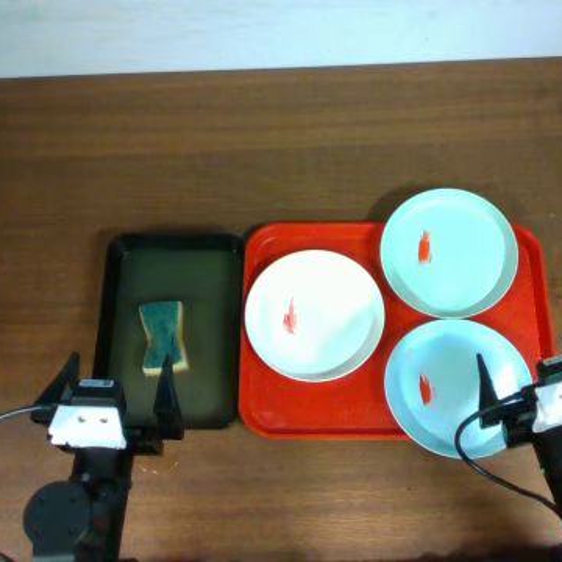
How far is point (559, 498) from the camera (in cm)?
68.9
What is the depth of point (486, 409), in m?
0.726
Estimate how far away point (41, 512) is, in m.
0.592
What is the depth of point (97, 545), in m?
0.627
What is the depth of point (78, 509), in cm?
59.2
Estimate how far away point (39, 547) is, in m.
0.579
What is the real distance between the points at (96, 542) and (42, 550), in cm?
5.2
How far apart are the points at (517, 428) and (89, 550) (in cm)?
41.7
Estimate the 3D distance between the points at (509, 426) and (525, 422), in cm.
1.6
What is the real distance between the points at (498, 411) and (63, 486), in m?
0.418
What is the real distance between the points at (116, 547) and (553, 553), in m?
0.432
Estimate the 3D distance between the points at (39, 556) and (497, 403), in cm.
44.6
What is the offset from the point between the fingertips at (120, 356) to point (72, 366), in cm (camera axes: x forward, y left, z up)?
-1.2, 4.8, -0.9
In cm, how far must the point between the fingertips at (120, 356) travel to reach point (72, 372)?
5.3
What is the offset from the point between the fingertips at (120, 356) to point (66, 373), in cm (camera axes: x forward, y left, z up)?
-2.8, 4.9, -1.5
